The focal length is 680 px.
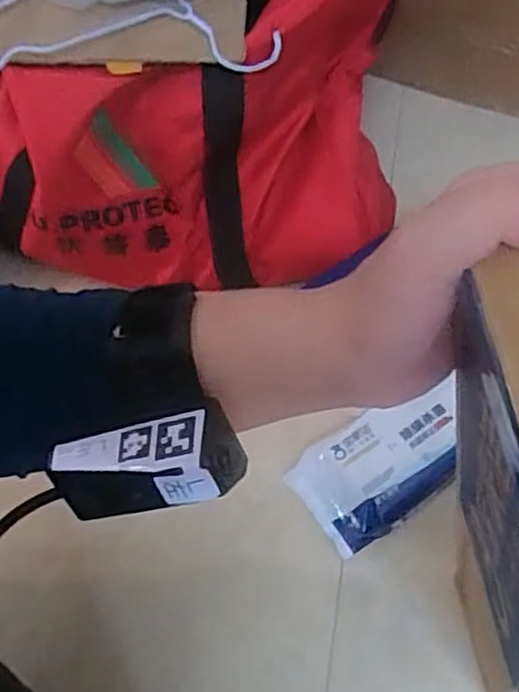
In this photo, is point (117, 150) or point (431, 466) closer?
point (431, 466)

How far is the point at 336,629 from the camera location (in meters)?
0.601

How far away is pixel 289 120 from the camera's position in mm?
675

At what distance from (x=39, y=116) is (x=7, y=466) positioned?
0.420 metres

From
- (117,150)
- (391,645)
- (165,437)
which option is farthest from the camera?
(117,150)

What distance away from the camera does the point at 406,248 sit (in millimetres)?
214

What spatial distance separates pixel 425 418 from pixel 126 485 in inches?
16.68

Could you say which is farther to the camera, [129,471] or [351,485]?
[351,485]

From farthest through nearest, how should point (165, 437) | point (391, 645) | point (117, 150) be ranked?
1. point (117, 150)
2. point (391, 645)
3. point (165, 437)

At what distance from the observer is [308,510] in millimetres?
620

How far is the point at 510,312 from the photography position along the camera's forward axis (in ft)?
0.680

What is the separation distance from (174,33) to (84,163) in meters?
0.142

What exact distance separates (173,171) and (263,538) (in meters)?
0.362

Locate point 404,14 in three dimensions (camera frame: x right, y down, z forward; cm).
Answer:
(17.0, -37.3, 77.7)

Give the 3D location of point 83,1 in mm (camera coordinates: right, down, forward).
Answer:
(-138, -279, 596)

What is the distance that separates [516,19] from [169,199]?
407 mm

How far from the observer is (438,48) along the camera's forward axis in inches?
30.63

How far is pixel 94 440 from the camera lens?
26.1 centimetres

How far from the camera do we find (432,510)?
1.981ft

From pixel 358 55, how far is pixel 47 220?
1.111 ft

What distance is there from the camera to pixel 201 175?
689 mm

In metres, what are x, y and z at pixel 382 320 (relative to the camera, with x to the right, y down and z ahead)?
(0.043, -0.008, 0.226)
